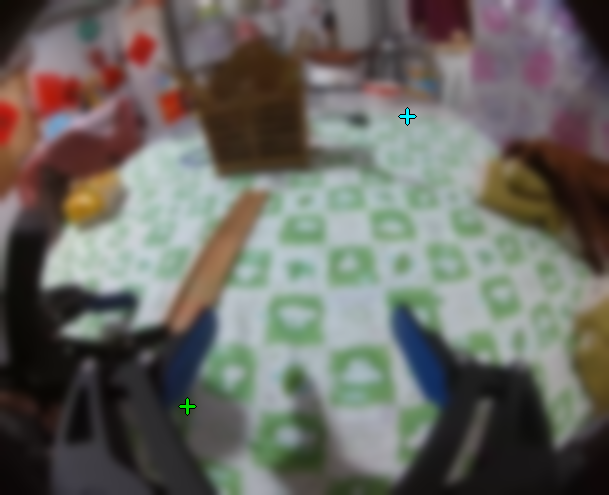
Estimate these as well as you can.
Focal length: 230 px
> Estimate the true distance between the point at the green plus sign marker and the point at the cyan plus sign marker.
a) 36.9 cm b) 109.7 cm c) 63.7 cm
c) 63.7 cm
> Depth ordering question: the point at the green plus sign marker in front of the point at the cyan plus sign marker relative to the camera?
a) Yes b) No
a) Yes
